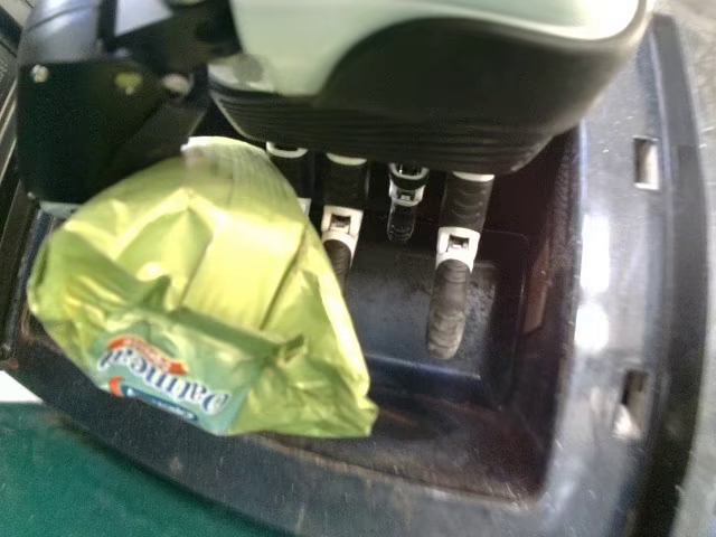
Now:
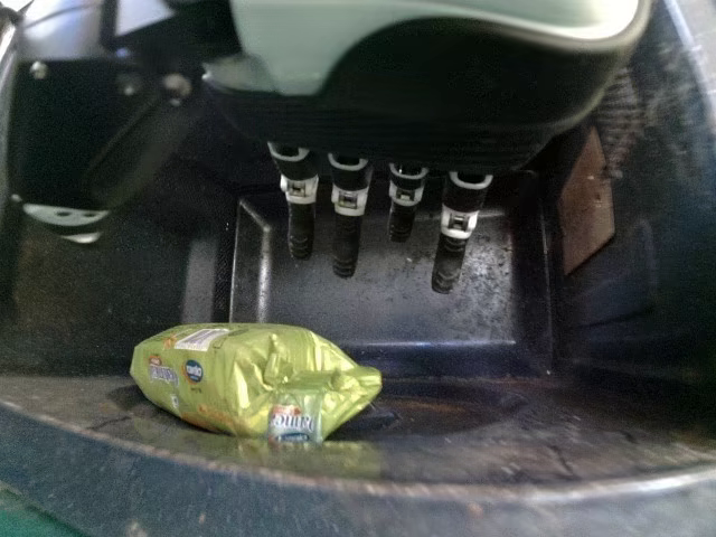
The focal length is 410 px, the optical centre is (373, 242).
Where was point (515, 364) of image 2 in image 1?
[475, 395]
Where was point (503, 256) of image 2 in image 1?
[486, 302]
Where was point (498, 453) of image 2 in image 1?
[399, 458]
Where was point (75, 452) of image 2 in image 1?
[142, 410]
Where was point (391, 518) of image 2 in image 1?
[323, 476]
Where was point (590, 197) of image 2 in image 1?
[542, 284]
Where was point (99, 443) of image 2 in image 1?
[161, 407]
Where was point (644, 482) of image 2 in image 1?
[460, 496]
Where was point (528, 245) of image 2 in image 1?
[508, 298]
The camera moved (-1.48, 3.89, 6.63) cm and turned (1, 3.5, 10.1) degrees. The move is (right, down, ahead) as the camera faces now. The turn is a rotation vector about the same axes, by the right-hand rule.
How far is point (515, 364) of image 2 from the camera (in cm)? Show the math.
In image 1: (475, 395)
Lens distortion: too large to triangulate
Depth by eye ~ 32.7 cm
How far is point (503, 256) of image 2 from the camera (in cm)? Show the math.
In image 1: (486, 302)
Lens distortion: small
With the camera's turn undone = (486, 302) rotated by (-1, -3.5, -10.1) degrees = (469, 290)
Disparity in x = 469 - 503 = -34 px
Pixels from centre = 469 - 373 = 96 px
Depth = (focal length * move right - pixels from centre * move ahead) / disparity = (410 * (-1.48) - 96 * 6.63) / (-34) = (-606.8 - 636.48) / (-34) = -1243.28 / (-34) = 36.6 cm
